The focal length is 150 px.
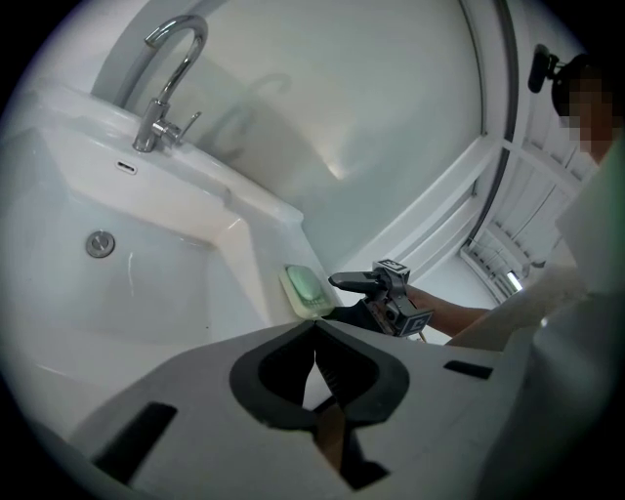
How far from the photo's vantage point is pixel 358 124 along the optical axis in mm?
486

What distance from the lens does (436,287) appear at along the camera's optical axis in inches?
99.87

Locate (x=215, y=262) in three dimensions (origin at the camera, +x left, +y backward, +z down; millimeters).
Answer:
(226, -302, 31)

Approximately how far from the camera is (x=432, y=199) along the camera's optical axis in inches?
38.13

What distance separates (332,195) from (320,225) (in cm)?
18.2

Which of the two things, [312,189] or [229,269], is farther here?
[312,189]

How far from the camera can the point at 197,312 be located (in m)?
0.21

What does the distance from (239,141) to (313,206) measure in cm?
42.9

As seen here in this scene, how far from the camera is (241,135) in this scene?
1.249 feet

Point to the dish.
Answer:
[307,290]

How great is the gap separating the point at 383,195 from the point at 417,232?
0.50 metres

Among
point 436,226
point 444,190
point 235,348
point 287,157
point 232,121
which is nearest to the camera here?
point 235,348

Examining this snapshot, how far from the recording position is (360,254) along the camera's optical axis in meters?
1.24

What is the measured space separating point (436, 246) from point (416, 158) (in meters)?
1.43

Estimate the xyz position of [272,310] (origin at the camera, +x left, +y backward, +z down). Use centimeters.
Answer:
(6.4, -21.9, 9.7)

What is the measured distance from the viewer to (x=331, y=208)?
76.5 cm

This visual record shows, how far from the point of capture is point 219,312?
233mm

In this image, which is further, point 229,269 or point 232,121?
point 232,121
